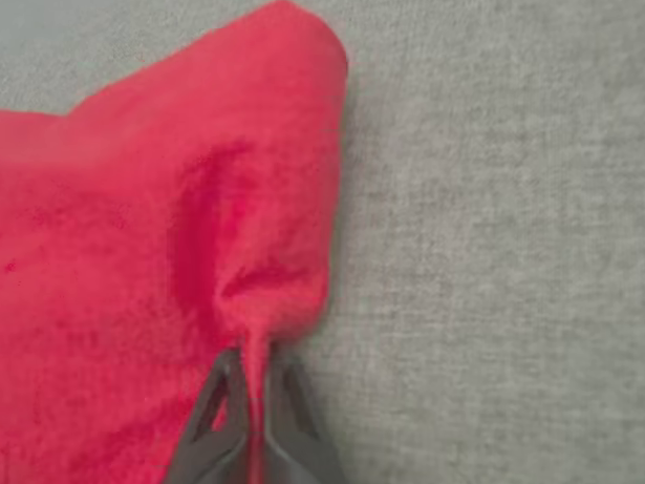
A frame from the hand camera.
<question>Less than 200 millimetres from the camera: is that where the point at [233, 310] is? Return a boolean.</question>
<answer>true</answer>
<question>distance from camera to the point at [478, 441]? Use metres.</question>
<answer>0.088 metres or so.</answer>
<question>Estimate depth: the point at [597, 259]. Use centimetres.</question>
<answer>It's about 9.9 centimetres away.</answer>
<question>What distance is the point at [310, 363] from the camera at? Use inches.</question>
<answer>It's 4.2 inches away.</answer>
